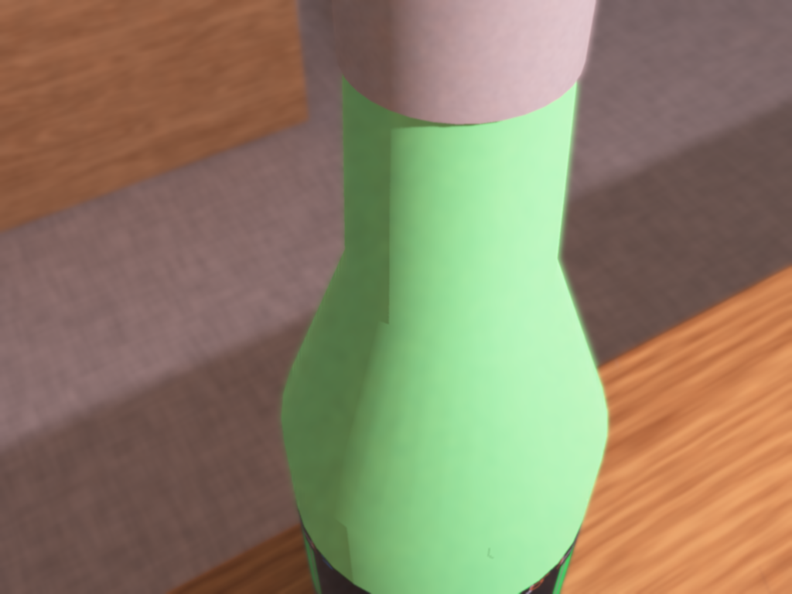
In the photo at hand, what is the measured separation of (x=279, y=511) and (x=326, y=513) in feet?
2.80

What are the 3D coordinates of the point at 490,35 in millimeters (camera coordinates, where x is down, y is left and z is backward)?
(-26, -9, -89)

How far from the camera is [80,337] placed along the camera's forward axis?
1.14m

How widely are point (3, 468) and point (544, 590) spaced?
974 millimetres

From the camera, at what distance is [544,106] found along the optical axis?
98mm

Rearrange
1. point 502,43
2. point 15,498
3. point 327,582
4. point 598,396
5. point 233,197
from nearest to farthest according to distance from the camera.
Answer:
point 502,43, point 598,396, point 327,582, point 15,498, point 233,197

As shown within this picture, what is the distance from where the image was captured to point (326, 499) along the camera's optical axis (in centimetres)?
14.9

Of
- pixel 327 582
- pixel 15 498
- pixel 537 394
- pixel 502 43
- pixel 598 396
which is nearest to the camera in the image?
pixel 502 43

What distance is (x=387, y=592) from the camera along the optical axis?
16.1cm

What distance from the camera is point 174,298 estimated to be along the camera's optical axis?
117.5cm

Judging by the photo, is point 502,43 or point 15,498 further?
point 15,498

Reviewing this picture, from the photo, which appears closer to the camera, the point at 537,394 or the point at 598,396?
the point at 537,394

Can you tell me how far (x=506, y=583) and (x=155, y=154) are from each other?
123.4 centimetres

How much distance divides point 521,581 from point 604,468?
159 millimetres

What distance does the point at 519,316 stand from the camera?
0.409 feet

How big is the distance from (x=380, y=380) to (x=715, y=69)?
1515 mm

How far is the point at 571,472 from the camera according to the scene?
14.7 cm

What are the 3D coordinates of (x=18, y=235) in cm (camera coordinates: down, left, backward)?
(-8.7, 53.5, -125.7)

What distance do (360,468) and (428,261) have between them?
0.04 metres

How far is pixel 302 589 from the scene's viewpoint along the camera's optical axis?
28.3 centimetres

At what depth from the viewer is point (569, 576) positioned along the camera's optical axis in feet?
0.94

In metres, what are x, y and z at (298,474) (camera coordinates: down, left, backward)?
(0.031, 0.017, -0.154)
